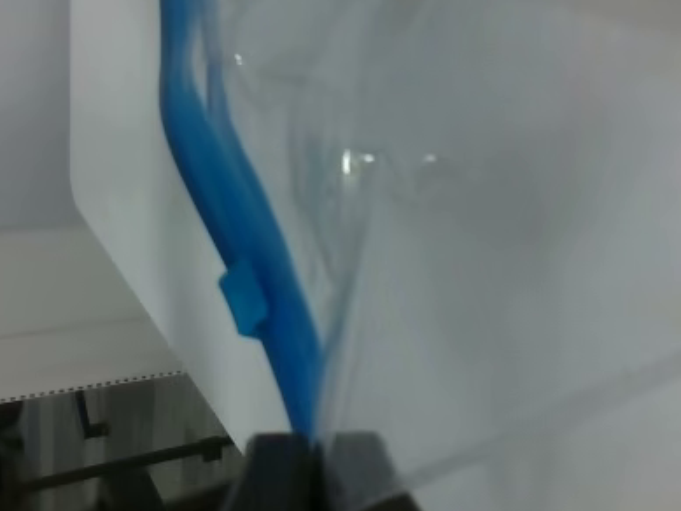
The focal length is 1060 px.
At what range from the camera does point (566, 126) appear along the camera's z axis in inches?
11.75

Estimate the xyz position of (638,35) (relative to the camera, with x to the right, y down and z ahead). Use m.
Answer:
(0.074, -0.055, 0.271)

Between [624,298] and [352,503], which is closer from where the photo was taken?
[352,503]

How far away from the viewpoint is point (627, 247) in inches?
11.23

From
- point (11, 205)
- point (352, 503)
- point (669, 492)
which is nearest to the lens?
point (352, 503)

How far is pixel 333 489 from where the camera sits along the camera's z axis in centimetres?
10.1

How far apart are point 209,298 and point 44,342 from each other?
882 millimetres

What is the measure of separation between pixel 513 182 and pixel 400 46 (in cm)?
7.1

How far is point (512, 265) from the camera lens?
32.7 centimetres

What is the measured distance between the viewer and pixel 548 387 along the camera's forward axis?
32.0cm

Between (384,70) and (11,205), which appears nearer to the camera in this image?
(384,70)

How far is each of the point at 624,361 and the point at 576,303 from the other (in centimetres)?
2.1

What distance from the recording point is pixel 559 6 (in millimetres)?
294

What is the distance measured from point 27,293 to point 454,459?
1008 millimetres

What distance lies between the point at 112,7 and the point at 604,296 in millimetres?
398

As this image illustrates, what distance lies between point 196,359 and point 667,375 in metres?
0.33

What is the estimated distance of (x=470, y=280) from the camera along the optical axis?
345mm

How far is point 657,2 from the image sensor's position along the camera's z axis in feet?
0.86

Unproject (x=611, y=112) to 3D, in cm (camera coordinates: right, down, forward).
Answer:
(7.1, -3.7, 28.3)

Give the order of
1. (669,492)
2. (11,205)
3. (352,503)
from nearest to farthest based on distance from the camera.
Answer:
(352,503) < (669,492) < (11,205)

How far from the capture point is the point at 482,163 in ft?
1.09

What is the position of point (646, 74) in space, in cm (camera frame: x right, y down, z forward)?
(7.6, -4.5, 27.0)

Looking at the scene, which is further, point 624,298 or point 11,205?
point 11,205
